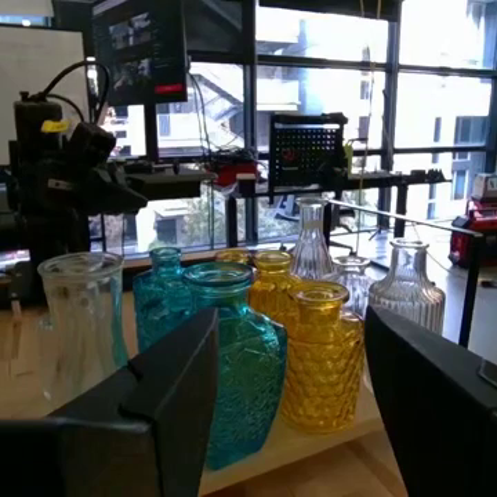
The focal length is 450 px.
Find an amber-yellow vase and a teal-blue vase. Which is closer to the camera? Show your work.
Amber-yellow vase: at (327, 344), depth ≈ 30.2 cm
Teal-blue vase: at (220, 280), depth ≈ 27.1 cm
Compare the depths: 27.1 < 30.2
Closer: teal-blue vase
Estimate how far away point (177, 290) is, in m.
0.333
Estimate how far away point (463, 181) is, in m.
4.504
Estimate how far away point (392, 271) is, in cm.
35.7
